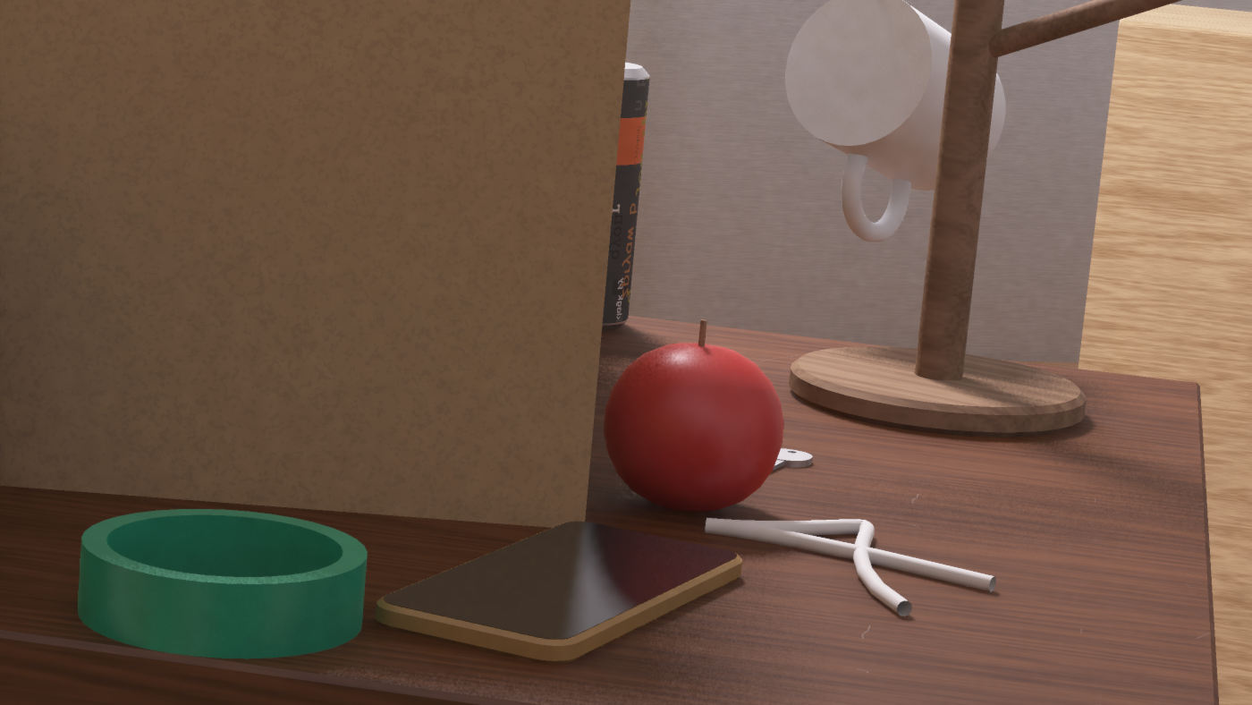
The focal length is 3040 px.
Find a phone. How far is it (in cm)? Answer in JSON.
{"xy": [559, 591], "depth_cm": 102.0}
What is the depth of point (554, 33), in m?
1.103
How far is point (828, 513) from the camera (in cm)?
120.0
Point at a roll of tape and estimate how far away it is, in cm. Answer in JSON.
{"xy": [222, 602], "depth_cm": 93.7}
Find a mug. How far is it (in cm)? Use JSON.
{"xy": [876, 98], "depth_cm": 148.1}
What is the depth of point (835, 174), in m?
4.810
